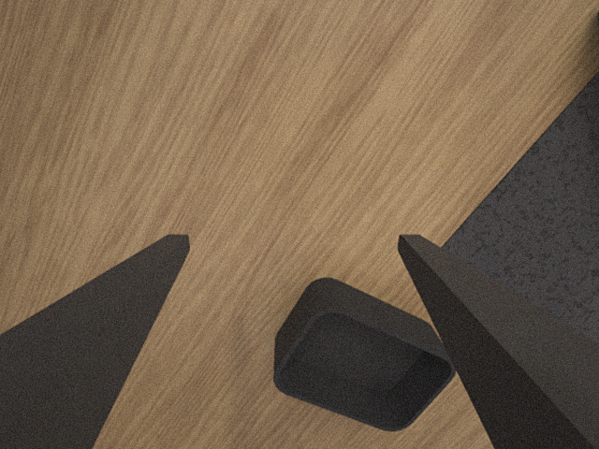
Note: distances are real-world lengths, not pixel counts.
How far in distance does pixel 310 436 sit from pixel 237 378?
7.7 centimetres

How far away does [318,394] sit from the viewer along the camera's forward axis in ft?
0.662

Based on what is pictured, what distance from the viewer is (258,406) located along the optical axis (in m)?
0.236

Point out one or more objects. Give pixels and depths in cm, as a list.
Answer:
- tray [359,356]: 22.0 cm

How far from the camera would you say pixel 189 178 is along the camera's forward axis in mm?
175

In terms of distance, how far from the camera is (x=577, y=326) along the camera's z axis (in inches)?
8.69

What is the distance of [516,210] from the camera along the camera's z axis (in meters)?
0.188

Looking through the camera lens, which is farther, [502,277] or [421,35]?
[502,277]

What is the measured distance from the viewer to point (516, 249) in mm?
197

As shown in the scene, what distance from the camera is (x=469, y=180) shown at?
0.596ft

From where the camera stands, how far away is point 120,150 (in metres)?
0.168

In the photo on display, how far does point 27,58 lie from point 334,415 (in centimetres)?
27.4

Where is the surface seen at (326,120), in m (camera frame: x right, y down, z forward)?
(0.013, -0.052, 0.167)

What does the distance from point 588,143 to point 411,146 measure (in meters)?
0.093

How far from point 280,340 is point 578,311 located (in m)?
0.192

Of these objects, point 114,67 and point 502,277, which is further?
point 502,277

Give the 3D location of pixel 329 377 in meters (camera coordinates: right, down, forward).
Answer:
(0.020, 0.100, 0.220)
